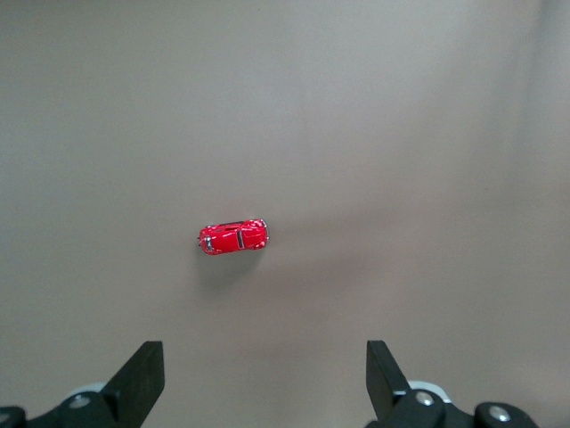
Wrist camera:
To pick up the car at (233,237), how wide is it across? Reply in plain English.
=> Around 0.040 m, I'd say.
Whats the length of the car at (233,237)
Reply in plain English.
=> I'd say 0.097 m.
